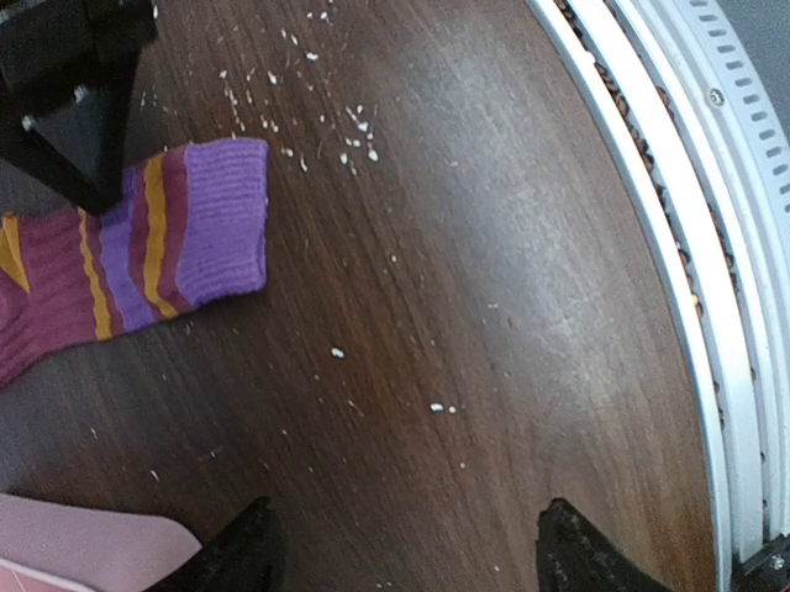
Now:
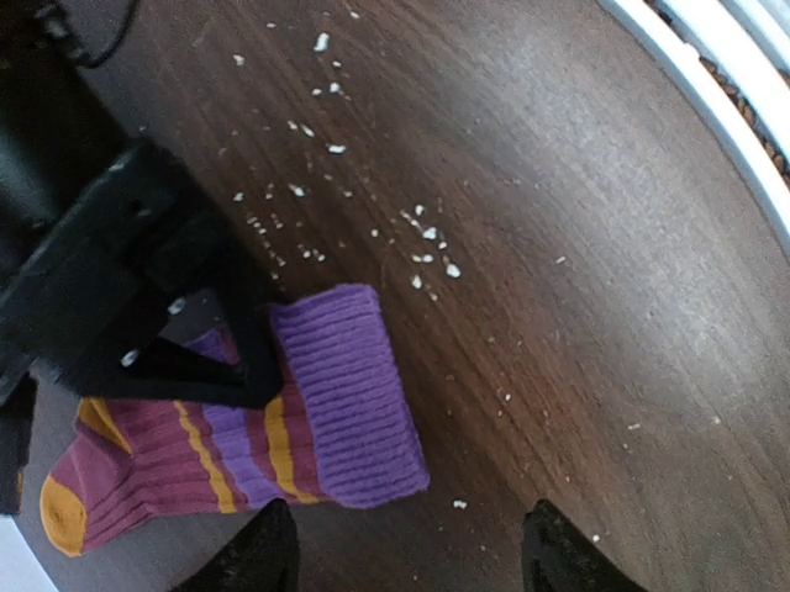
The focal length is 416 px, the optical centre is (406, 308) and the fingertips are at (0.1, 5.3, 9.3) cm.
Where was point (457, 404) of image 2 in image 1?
[352, 258]
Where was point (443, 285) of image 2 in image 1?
[363, 164]
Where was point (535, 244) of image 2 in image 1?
[438, 149]
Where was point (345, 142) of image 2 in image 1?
[319, 53]
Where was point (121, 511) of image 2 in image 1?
[3, 357]
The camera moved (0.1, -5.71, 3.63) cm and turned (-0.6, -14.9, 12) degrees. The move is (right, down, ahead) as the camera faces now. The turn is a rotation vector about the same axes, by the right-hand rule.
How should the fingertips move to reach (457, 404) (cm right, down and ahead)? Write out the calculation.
In image 1: (352, 258)
Lens distortion: small
Without the rotation = (352, 258) rotated by (0.6, 14.9, -12) degrees = (450, 255)
Disparity in y = 255 − 404 = -149 px
Pixels from centre = 255 − 308 = -53 px
Depth = (focal length × move down − pixels from centre × move ahead) / disparity = (416 × (-5.71) − (-53) × 3.63) / (-149) = (-2375.36 − (-192.39)) / (-149) = -2182.97 / (-149) = 14.7 cm
Right of the camera = (x − centre x) × depth / focal length = (457 − 406) × 14.7 / 416 = 1.8 cm
Down from the camera = (y − centre y) × depth / focal length = (404 − 308) × 14.7 / 416 = 3.4 cm
Offset = (right, down, depth) − fingertips = (1.8, 3.4, 14.7) − (0.1, 5.3, 9.3) = (1.7, -1.9, 5.4) cm
Is that point where the fingertips would close? no
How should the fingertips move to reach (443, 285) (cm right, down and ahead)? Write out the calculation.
In image 1: (363, 164)
Lens distortion: small
Without the rotation = (363, 164) rotated by (0.6, 14.9, -12) degrees = (441, 160)
Disparity in y = 160 − 285 = -125 px
Pixels from centre = 160 − 308 = -148 px
Depth = (focal length × move down − pixels from centre × move ahead) / disparity = (416 × (-5.71) − (-148) × 3.63) / (-125) = (-2375.36 − (-537.24)) / (-125) = -1838.12 / (-125) = 14.7 cm
Right of the camera = (x − centre x) × depth / focal length = (443 − 406) × 14.7 / 416 = 1.3 cm
Down from the camera = (y − centre y) × depth / focal length = (285 − 308) × 14.7 / 416 = -0.8 cm
Offset = (right, down, depth) − fingertips = (1.3, -0.8, 14.7) − (0.1, 5.3, 9.3) = (1.2, -6.1, 5.4) cm
Is that point where the fingertips would close? no
